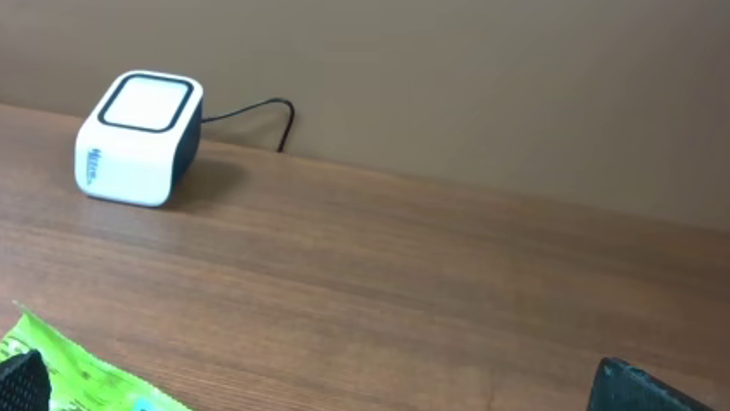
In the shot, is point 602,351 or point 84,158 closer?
point 602,351

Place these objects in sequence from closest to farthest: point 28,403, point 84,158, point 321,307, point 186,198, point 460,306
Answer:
point 28,403
point 321,307
point 460,306
point 84,158
point 186,198

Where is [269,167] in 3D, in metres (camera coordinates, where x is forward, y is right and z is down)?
(0.597, -0.103, -0.041)

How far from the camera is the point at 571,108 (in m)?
0.587

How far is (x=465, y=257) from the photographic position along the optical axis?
0.499 m

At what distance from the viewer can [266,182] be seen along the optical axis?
1.846 feet

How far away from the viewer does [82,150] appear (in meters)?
0.465

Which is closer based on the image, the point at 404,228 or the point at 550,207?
the point at 404,228

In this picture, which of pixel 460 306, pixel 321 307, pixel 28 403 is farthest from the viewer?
pixel 460 306

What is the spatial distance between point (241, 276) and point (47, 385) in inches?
13.07

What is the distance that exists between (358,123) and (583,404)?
35.7 centimetres

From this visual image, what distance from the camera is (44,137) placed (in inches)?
22.64

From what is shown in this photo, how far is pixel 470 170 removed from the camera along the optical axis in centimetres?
63.0

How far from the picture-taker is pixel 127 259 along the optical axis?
41.6 cm

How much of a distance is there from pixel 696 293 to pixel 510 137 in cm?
22.0

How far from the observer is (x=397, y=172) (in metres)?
0.638

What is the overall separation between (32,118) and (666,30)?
672 mm

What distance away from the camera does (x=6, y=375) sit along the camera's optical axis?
80 millimetres

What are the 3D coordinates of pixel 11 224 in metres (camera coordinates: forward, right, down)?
(0.431, -0.285, 0.016)

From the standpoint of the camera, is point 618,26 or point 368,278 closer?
point 368,278

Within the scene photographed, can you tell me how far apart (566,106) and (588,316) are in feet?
0.759

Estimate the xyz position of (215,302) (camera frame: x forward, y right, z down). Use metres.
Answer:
(0.392, -0.105, 0.068)

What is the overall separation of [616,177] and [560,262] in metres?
0.156
